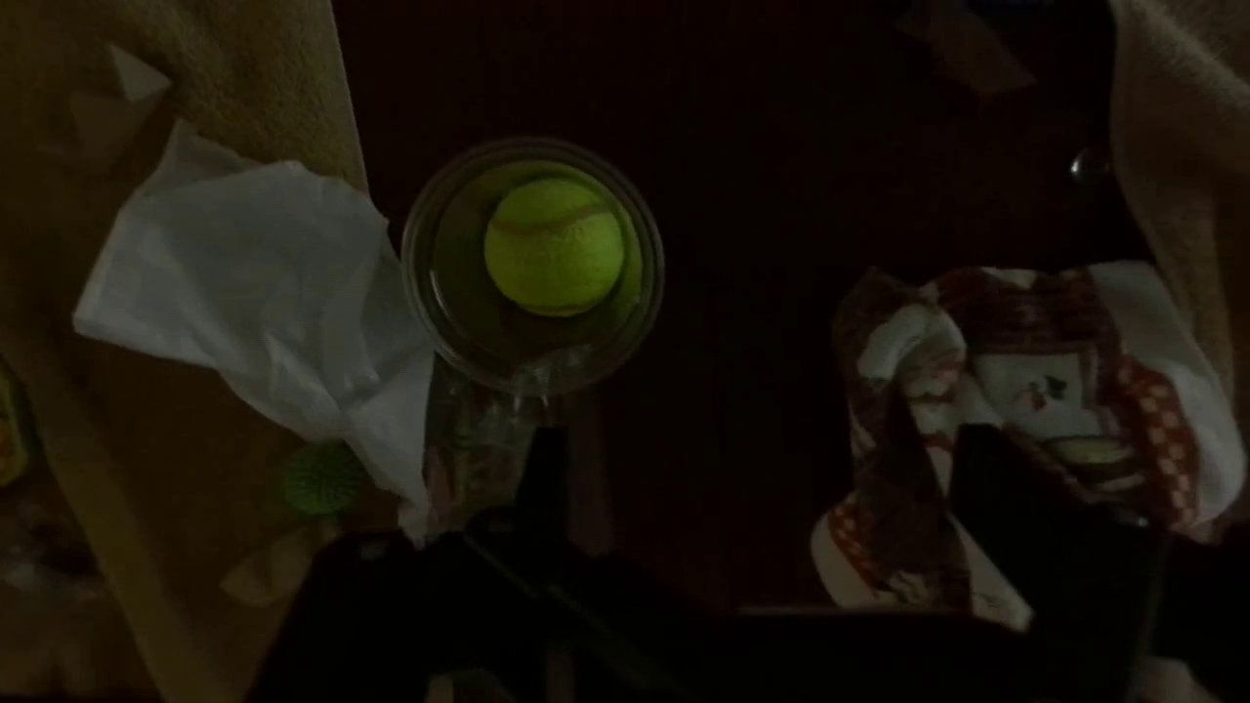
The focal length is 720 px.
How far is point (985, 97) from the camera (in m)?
0.338
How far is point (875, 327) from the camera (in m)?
0.329
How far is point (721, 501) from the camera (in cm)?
40.2
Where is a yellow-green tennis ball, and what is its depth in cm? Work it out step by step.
Pixel: (553, 230)
Opposite edges: (484, 247), (623, 247)
Size in pixels = 623 - 484 = 139 px
Physical size ≈ 5.5 cm
Distance = focal length × physical size / size in pixels = 720 × 5.5 / 139 = 28.5 cm
